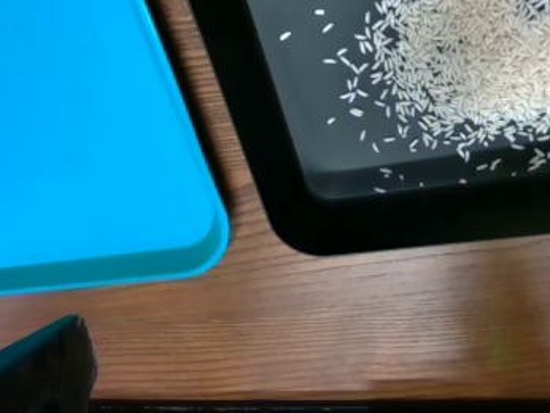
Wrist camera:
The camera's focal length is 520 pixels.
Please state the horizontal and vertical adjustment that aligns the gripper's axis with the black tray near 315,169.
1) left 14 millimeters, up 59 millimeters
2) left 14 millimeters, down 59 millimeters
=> 2)
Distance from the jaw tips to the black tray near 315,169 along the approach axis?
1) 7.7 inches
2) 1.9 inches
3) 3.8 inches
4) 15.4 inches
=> 1)
